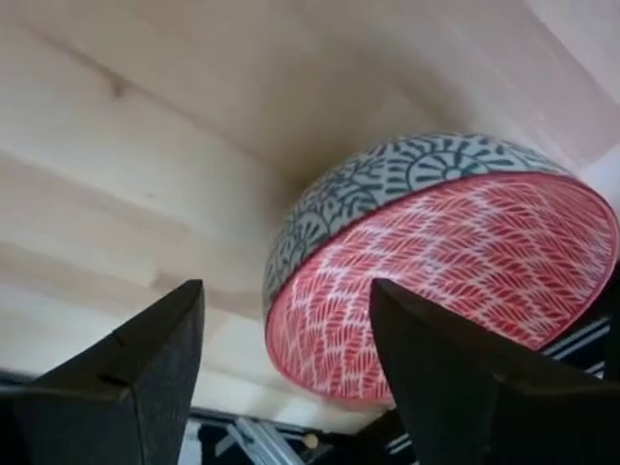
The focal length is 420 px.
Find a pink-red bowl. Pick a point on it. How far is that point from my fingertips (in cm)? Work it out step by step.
Where the fingertips would meet: at (298, 304), depth ≈ 10.9 cm
Pink-red bowl: at (454, 284), depth ≈ 19.1 cm
Forward = object depth - fingertip depth = 19.1 - 10.9 = 8.2 cm
Right of the fingertips ≈ 7.9 cm
Down from the fingertips ≈ 0.5 cm
Distance = sqrt(forward^2 + right^2 + down^2) = sqrt(8.2^2 + 7.9^2 + 0.5^2) = 11.4 cm
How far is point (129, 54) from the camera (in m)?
0.136
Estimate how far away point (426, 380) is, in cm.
7.8
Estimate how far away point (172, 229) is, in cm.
19.0
